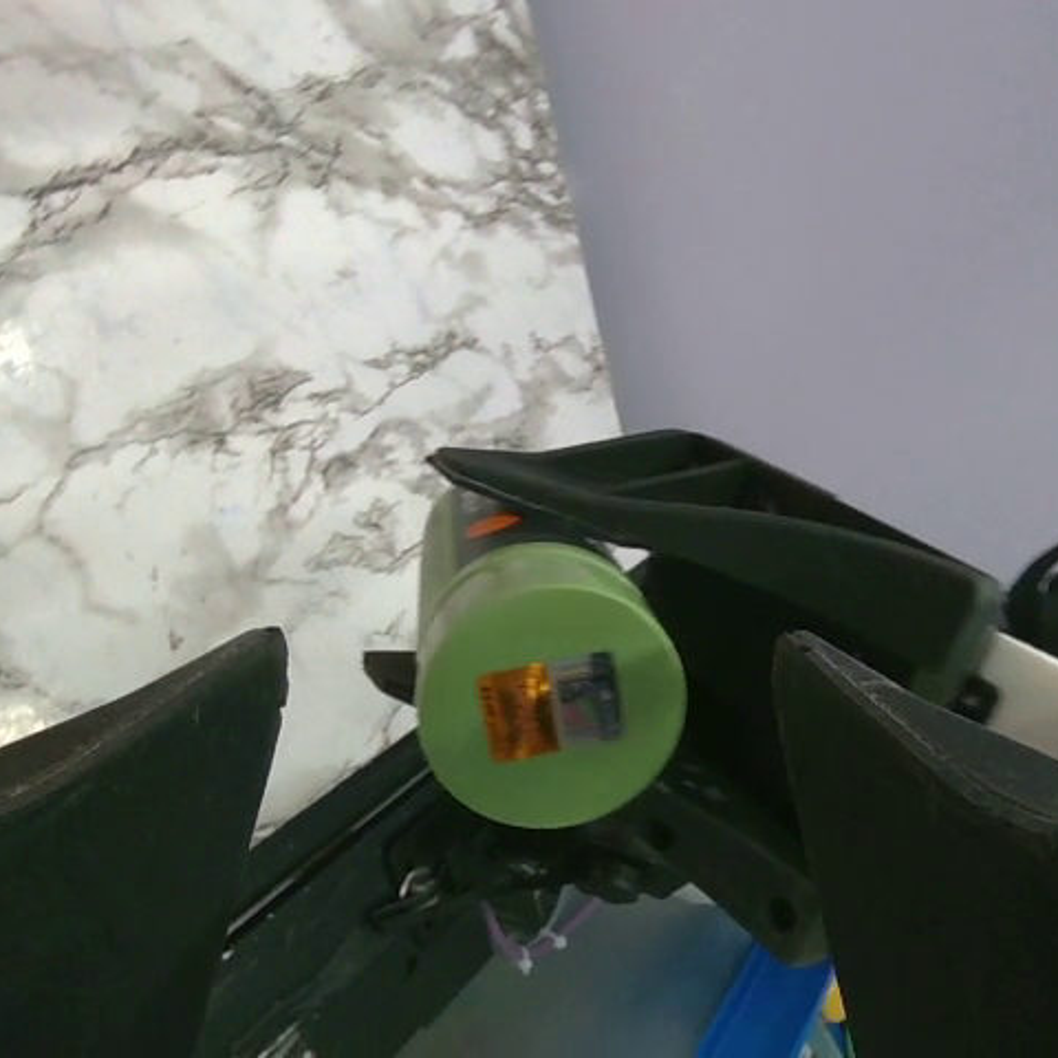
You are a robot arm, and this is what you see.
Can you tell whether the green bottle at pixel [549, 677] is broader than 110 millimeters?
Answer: No
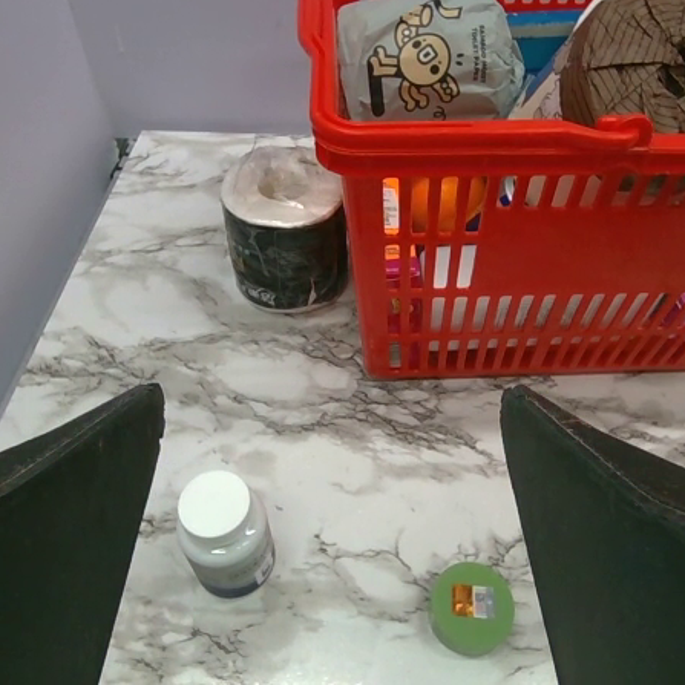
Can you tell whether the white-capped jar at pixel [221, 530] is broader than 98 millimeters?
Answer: No
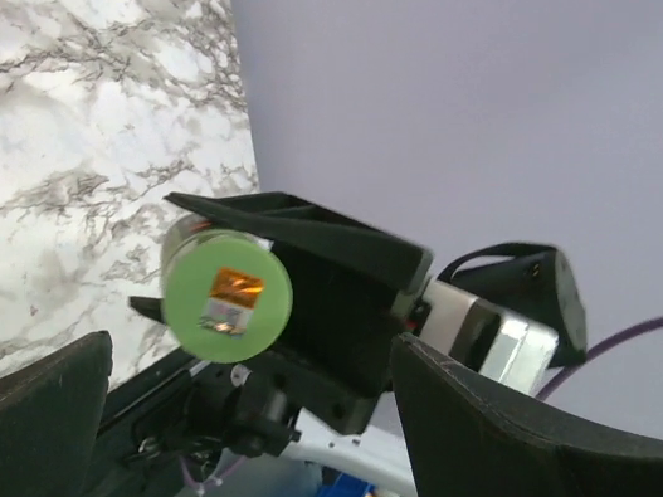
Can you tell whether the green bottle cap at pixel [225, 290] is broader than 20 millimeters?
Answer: Yes
